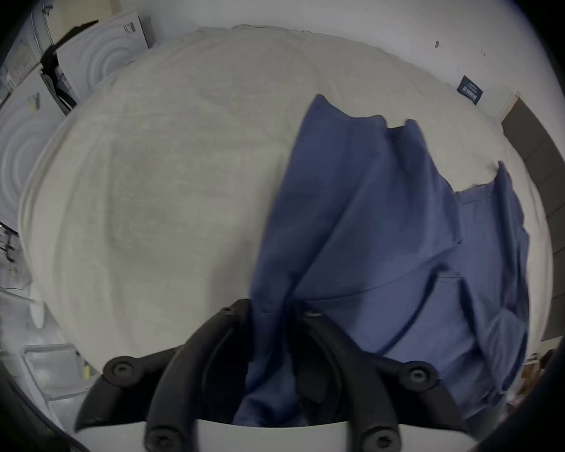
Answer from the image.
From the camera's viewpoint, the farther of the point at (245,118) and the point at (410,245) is the point at (245,118).
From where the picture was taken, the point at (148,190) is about 135 millimeters away.
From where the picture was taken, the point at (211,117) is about 170 millimeters away.
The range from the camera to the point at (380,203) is 131 millimeters.
